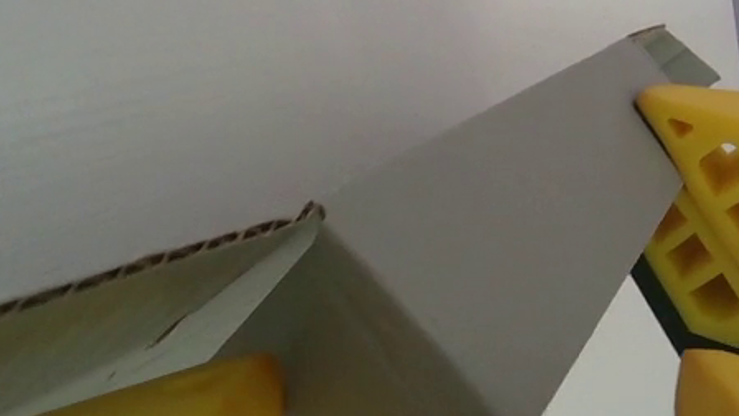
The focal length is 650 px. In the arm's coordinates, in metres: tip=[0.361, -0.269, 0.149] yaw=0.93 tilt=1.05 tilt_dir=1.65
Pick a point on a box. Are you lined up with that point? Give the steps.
Box: pixel (429, 301)
Where the gripper would land if lowered straight down: (468, 385)
Error right in the image ≈ -0.011 m
Error up in the image ≈ 0.013 m
Image right, in the arm's axes = (cos(yaw), sin(yaw)) = (cos(0.93), sin(0.93)) = (0.598, 0.802)
Image up, in the arm's axes = (-sin(yaw), cos(yaw)) = (-0.802, 0.598)
Move = error right × image right + error up × image up = -0.011 × (0.598, 0.802) + 0.013 × (-0.802, 0.598) = (-0.017, -0.001) m
Goal = tip + move = (0.361, -0.269) + (-0.017, -0.001) = (0.344, -0.270) m
Distance to move = √((-0.017)² + (-0.001)²) = 0.017 m
Lined up (within 0.02 m)? 0.017 < 0.02, so yes
